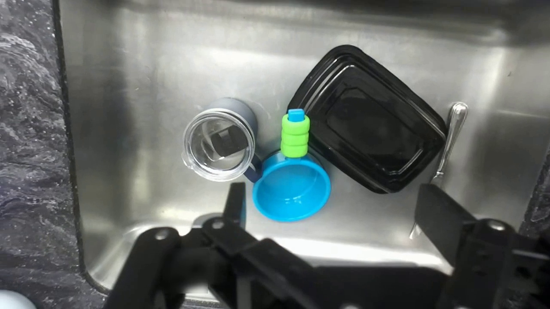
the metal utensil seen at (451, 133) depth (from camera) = 45.9 centimeters
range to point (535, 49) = 37.1 centimeters
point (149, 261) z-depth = 9.3 centimeters
